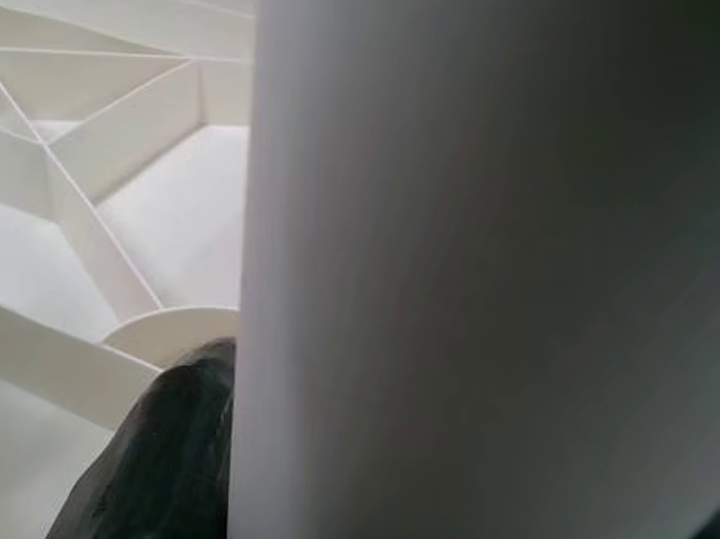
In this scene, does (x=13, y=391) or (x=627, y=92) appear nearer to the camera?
(x=627, y=92)

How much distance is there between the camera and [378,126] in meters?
0.050

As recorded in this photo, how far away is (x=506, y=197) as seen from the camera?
0.050 metres

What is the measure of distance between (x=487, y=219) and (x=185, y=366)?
42 mm

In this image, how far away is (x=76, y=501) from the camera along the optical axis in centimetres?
6.1

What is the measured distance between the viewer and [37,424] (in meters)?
0.154

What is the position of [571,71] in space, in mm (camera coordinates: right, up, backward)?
(15, 14, -47)

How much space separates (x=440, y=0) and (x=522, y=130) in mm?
11

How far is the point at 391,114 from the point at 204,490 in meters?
0.038

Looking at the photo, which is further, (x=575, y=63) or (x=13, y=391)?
(x=13, y=391)

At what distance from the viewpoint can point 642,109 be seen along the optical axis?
4.8 cm

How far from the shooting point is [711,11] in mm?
45

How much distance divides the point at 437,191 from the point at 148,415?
4.0 cm

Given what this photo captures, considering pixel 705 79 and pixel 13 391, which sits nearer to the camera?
pixel 705 79

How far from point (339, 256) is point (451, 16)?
0.020 m

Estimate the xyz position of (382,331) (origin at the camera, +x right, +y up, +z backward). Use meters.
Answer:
(0.002, -0.005, -0.056)

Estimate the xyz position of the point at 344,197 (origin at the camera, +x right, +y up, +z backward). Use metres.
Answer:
(-0.001, 0.006, -0.053)

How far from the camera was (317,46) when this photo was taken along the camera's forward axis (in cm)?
5.0

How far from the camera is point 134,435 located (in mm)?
65

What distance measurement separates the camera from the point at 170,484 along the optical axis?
0.059 m

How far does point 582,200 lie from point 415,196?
0.042ft
